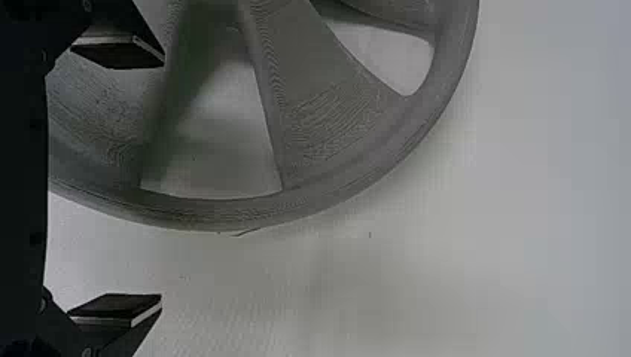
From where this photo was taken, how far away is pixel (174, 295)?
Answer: around 185 millimeters
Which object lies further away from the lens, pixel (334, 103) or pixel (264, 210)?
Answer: pixel (334, 103)
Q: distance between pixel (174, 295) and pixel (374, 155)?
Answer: around 139 millimeters
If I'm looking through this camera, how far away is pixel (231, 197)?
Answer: around 191 millimeters
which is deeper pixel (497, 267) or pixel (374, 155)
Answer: pixel (497, 267)
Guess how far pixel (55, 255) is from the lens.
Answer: around 175 millimeters
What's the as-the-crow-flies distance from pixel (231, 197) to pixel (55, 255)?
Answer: around 100 millimeters
